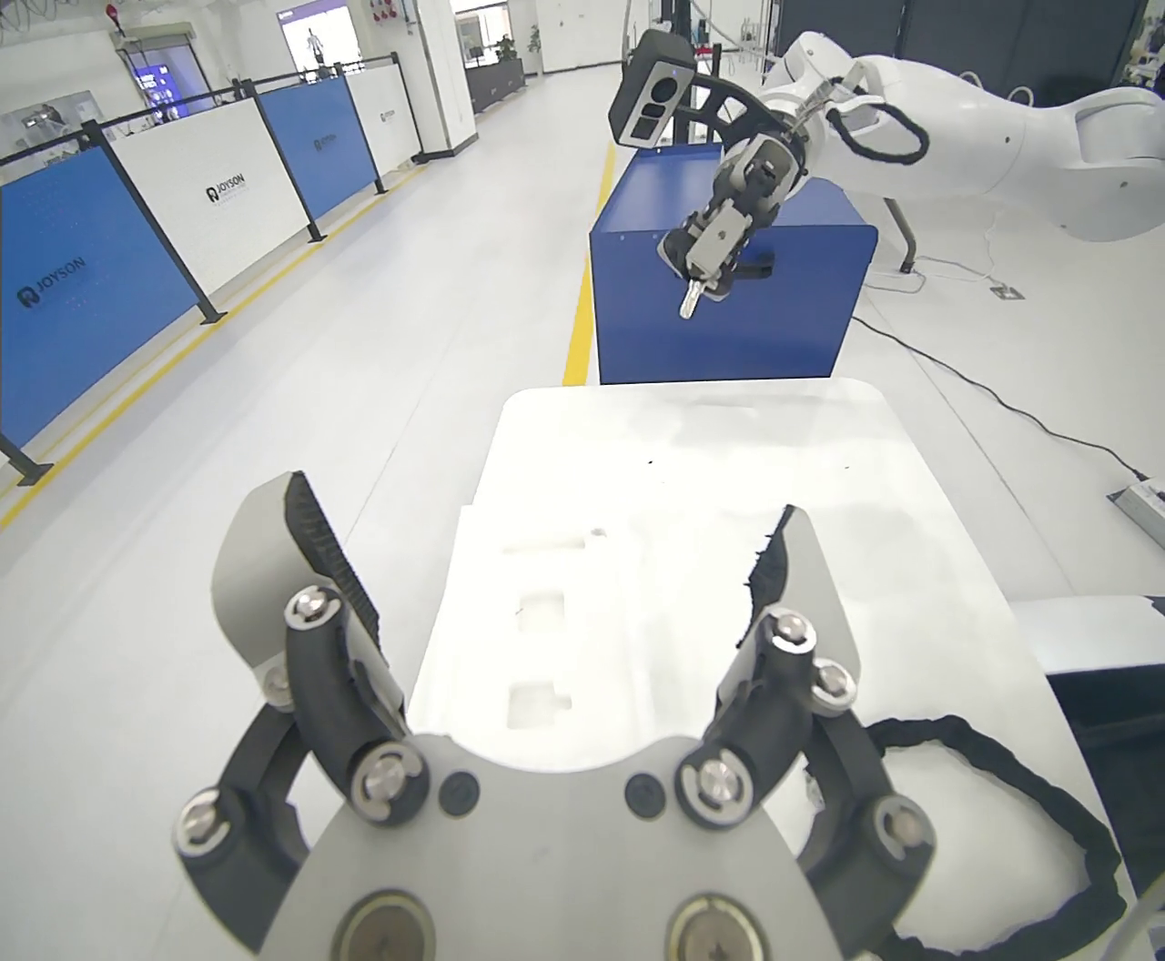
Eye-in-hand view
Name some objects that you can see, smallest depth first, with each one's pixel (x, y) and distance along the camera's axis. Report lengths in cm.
1. blue metal cabinet: [793, 322]; 68.1 cm
2. white barrier panel: [215, 181]; 275.1 cm
3. blue barrier panel: [317, 129]; 359.4 cm
4. white barrier panel: [379, 95]; 435.9 cm

